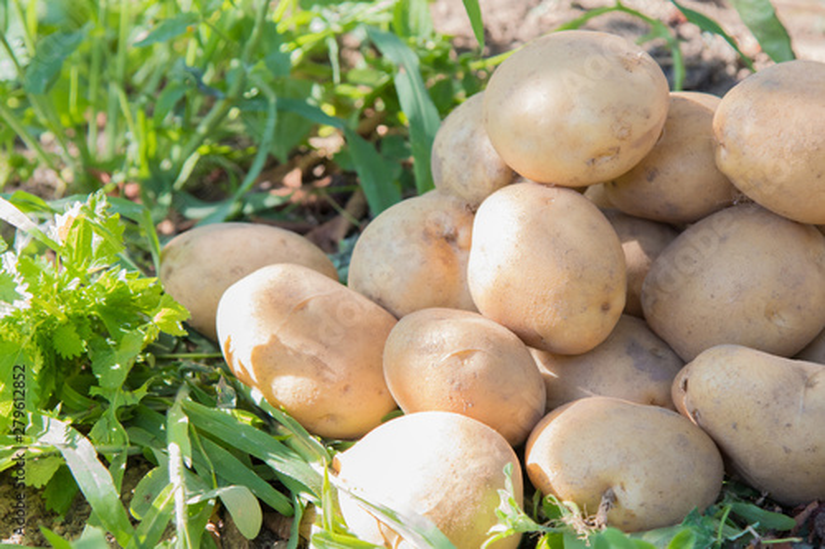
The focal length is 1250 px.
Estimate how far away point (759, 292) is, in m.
0.572
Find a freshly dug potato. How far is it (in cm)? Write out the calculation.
Location: (624, 462)
Opposite edges: (527, 442), (721, 480)
Apparent size = sqrt((721 - 527)^2 + (480 - 442)^2) = 198 px
True size ≈ 8.5 cm
Depth = focal length * true size / apparent size = 1250 * 8.5 / 198 = 53.7 cm
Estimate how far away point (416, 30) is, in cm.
79.0
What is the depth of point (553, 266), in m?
0.563
